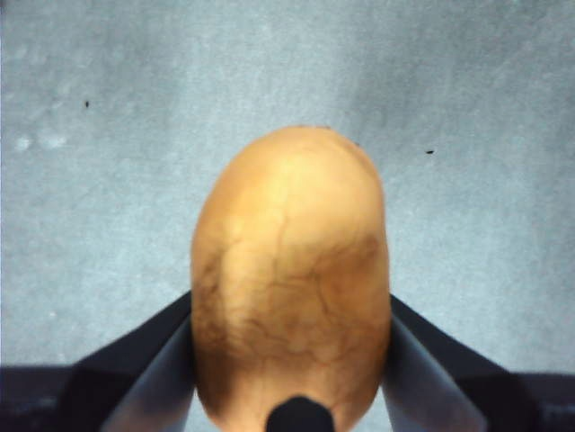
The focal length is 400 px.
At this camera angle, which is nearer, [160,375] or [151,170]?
[160,375]

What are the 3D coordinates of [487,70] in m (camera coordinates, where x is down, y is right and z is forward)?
(-0.105, 0.140, 0.296)

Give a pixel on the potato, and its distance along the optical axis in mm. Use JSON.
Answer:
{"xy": [289, 279], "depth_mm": 83}

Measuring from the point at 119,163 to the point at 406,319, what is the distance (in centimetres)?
25.7

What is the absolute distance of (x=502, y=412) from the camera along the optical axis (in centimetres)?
6.5

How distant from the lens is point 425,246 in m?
0.305

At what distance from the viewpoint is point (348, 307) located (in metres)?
0.087

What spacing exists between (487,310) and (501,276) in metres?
0.028

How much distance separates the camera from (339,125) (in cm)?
29.8

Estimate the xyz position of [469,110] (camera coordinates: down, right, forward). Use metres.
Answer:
(-0.076, 0.128, 0.298)

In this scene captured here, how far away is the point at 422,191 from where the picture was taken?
0.302 meters

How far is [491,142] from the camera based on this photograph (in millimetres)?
299

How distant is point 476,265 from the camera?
30.6cm

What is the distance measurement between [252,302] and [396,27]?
272 mm

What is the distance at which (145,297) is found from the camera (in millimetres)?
306

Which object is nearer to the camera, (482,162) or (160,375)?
(160,375)

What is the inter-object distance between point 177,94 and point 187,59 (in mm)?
25
